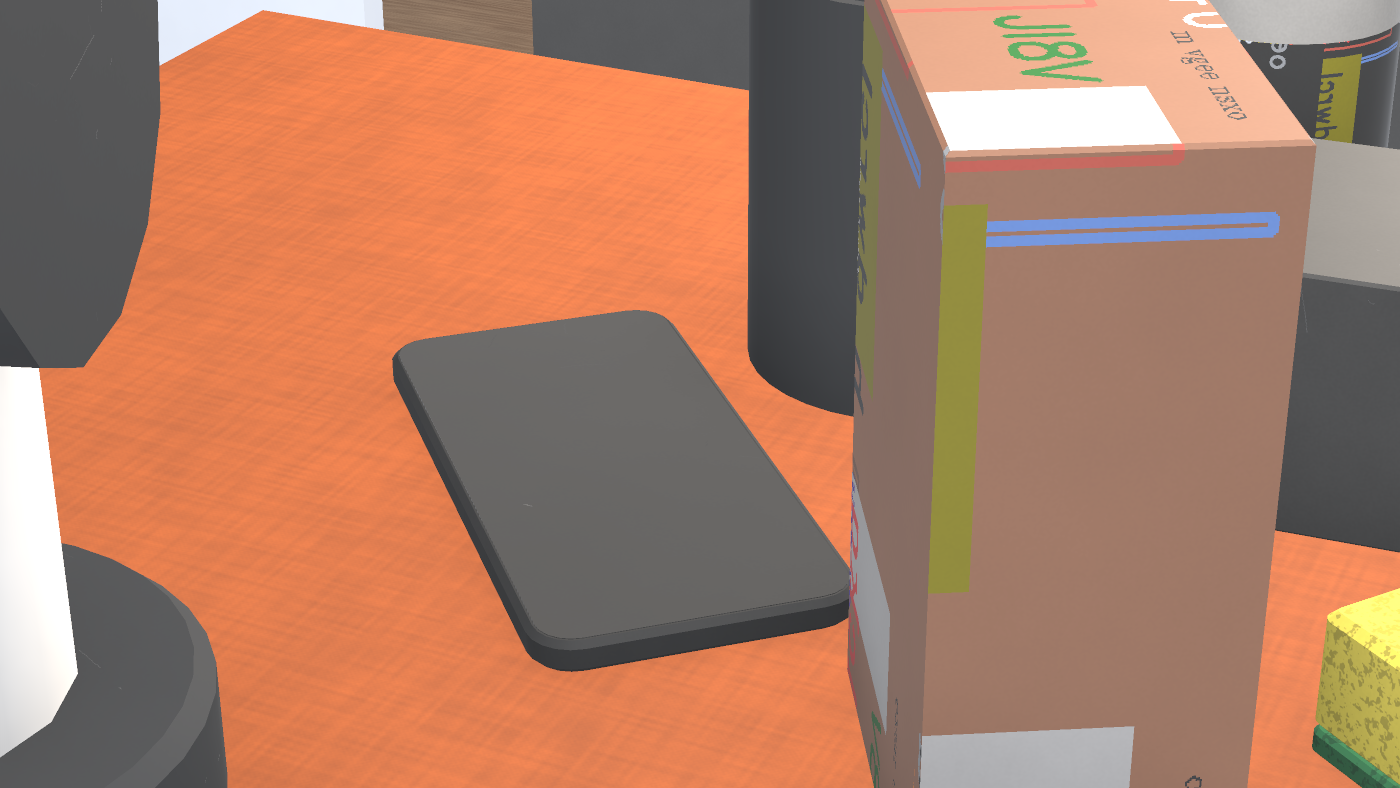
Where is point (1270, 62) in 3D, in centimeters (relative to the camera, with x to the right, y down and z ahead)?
(14.6, -8.5, 69.5)

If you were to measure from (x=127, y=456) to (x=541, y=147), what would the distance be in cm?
22.5

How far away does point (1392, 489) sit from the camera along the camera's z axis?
2.062 feet

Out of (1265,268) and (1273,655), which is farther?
(1273,655)

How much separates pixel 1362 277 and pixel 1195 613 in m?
0.17

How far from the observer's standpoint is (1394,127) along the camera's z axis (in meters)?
1.05

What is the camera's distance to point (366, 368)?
0.72m

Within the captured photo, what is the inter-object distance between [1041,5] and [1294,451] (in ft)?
0.59

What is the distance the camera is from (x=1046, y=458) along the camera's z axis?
0.46 meters

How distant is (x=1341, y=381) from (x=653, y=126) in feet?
1.03

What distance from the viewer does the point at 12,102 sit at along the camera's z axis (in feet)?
1.42

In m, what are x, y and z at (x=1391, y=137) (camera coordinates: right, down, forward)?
(0.267, -0.099, 1.048)

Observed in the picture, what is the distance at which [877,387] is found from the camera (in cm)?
52.3

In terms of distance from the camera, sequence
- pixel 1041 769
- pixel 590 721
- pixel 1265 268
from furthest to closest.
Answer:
pixel 590 721 → pixel 1041 769 → pixel 1265 268

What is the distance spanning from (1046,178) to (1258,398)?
0.06 m

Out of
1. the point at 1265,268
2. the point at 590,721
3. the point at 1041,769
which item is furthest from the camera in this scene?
the point at 590,721

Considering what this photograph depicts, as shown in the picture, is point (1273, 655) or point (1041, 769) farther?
point (1273, 655)

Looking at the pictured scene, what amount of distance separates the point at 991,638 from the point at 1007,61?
0.10m

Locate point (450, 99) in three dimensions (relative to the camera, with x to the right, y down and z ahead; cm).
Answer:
(-8.3, -9.8, 90.0)

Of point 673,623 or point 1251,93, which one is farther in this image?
point 673,623

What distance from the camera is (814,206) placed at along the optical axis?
67.7 cm

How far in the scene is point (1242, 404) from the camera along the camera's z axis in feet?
1.49

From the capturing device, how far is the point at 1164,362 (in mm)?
450
